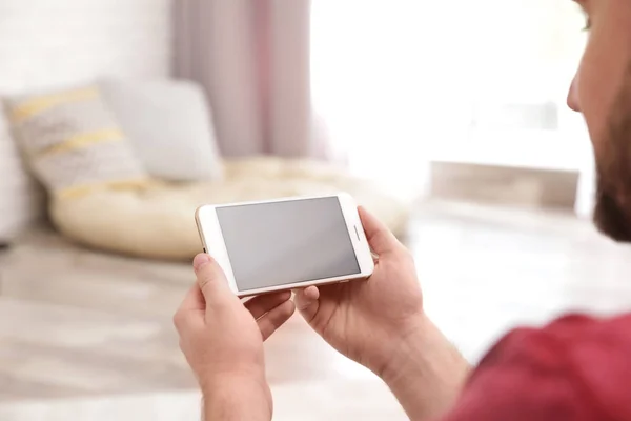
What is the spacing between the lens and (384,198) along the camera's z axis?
2684 mm

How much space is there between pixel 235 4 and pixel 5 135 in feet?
4.01

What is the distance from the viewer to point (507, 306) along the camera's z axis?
88.9 inches

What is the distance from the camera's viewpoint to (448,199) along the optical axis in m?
3.46

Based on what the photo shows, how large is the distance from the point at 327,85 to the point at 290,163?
504 mm

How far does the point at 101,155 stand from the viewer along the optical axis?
2670mm

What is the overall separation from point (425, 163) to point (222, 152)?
94 cm

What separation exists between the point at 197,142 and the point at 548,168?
155cm

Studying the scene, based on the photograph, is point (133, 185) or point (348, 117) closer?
point (133, 185)

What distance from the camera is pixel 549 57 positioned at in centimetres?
329

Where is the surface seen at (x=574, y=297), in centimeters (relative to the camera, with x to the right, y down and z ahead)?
(81, 27, 237)

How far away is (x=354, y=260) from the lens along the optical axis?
3.57 ft

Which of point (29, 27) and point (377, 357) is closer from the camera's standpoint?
point (377, 357)

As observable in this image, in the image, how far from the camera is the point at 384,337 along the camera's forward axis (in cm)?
102

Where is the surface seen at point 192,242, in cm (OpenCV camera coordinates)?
(-38, 10, 236)

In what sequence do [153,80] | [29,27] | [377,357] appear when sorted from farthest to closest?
[153,80] → [29,27] → [377,357]

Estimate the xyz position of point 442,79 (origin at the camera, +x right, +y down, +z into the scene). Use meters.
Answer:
(0.56, -0.58, 3.39)

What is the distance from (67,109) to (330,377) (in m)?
1.45

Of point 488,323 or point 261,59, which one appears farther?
point 261,59

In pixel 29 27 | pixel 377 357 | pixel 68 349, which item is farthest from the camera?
pixel 29 27

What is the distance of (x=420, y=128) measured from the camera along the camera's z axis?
3.45 metres

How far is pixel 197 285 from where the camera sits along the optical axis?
93cm

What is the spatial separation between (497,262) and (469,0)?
4.11ft
